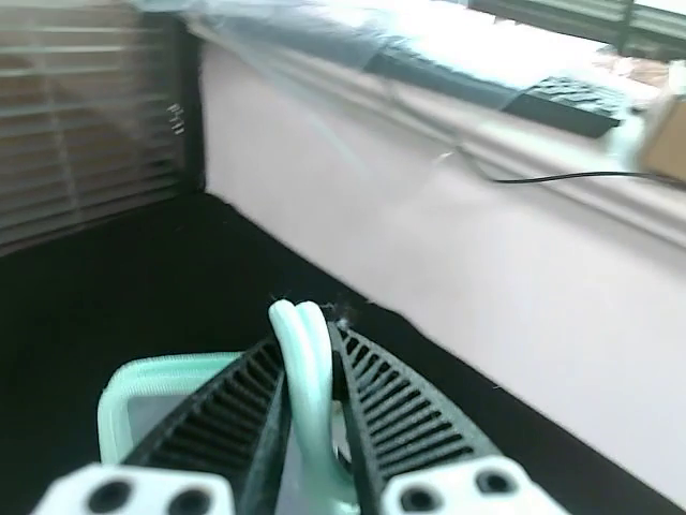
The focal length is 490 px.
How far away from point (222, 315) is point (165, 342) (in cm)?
6.7

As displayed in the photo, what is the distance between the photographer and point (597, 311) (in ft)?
1.357

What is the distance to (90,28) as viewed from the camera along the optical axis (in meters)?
0.494

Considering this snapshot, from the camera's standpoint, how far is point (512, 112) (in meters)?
0.398

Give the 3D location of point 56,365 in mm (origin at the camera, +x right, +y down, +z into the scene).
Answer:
(-286, 114, 492)

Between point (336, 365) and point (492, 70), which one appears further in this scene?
point (492, 70)

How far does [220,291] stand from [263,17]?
30.4cm

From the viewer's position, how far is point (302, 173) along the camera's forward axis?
55.1 centimetres

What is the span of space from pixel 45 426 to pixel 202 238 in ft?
0.911

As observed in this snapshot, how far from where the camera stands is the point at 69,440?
17.29 inches

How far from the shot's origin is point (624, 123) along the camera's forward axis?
0.391 m

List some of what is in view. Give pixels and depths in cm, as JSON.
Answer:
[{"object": "white wall", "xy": [515, 279], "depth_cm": 44.7}, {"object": "keyboard", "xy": [482, 75], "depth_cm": 39.3}]

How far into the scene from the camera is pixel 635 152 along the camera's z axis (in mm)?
353

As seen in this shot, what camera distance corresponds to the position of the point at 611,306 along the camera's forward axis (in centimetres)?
40.4

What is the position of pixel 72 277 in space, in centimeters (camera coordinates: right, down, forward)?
(-31.4, 3.0, 57.2)

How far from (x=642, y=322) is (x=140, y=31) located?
0.556 meters

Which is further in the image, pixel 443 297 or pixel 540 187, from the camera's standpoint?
pixel 443 297

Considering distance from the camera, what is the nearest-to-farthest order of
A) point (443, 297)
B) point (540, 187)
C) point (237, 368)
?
point (237, 368) < point (540, 187) < point (443, 297)
